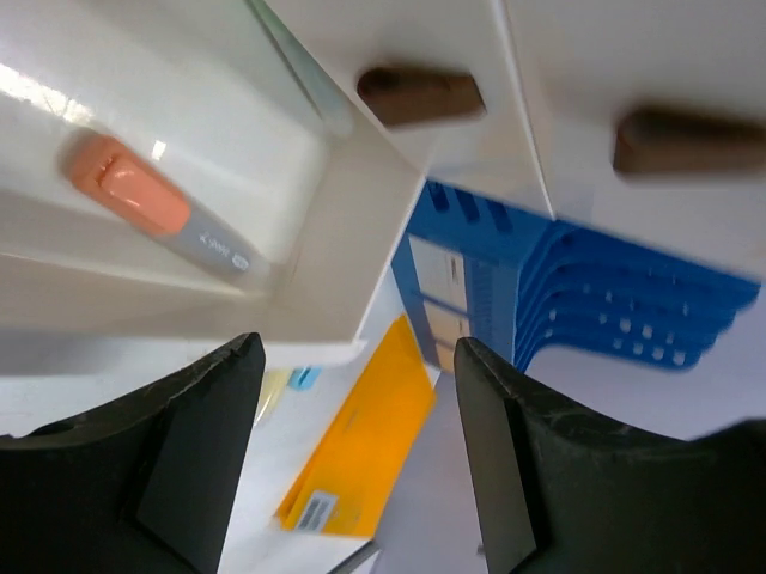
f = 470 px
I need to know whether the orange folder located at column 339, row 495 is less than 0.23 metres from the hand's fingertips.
No
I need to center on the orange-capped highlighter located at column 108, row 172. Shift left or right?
Left
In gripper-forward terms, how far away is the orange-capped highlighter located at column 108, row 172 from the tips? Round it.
6 centimetres
